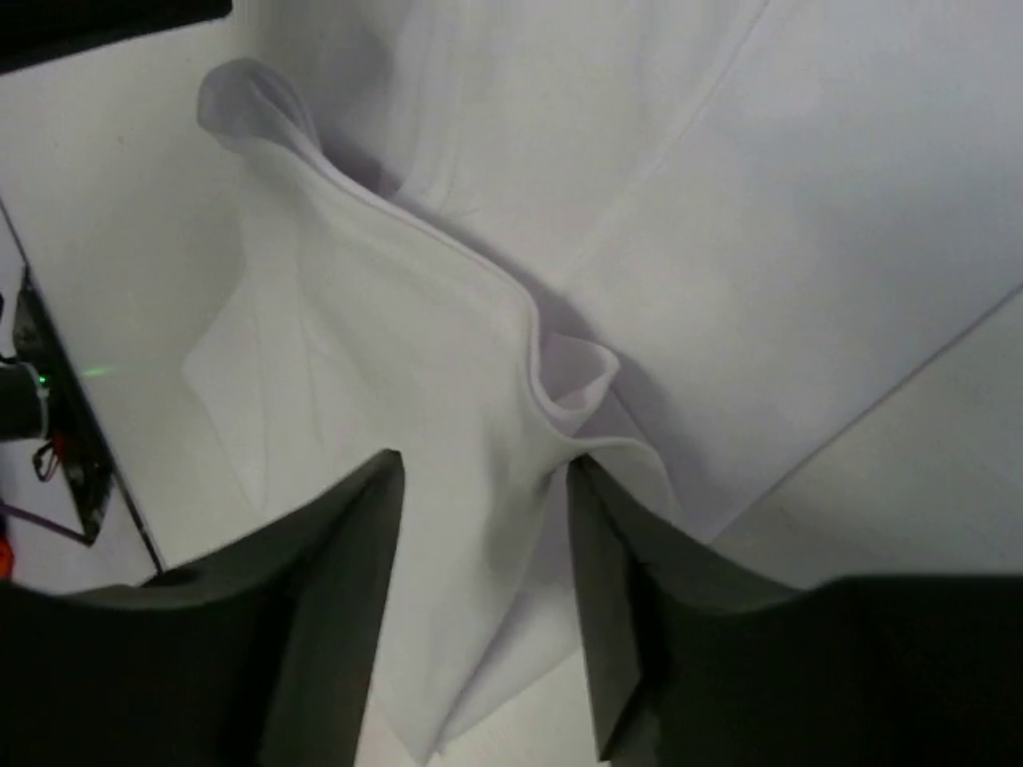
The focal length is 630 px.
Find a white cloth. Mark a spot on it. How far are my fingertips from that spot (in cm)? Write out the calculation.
Where the fingertips would meet: pixel (485, 462), depth ≈ 14.9 cm
White cloth: pixel (368, 334), depth ≈ 23.6 cm
Forward = object depth - fingertip depth = 23.6 - 14.9 = 8.7 cm
Right of the fingertips ≈ -4.8 cm
Down from the fingertips ≈ -3.9 cm
Straight-line distance = √(forward² + right² + down²) = √(8.7² + (-4.8)² + (-3.9)²) = 10.7 cm
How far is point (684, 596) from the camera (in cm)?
6.5
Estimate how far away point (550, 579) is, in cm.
20.8
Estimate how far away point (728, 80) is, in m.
0.156
